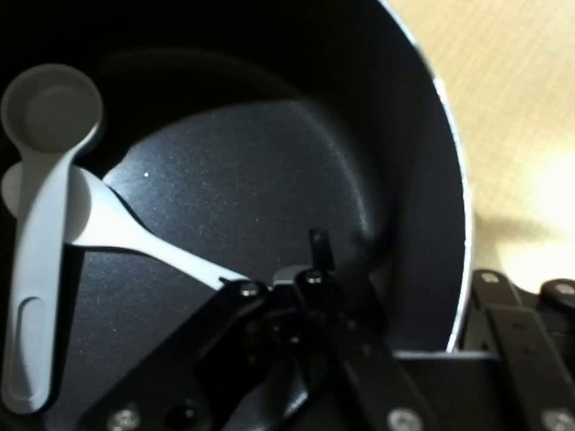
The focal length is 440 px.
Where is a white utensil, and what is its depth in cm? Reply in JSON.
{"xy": [52, 108], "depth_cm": 19.5}
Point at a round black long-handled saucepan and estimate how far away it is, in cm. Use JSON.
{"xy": [281, 132], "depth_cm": 20.6}
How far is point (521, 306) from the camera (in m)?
0.11
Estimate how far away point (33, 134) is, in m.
0.19
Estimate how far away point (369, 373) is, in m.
0.08
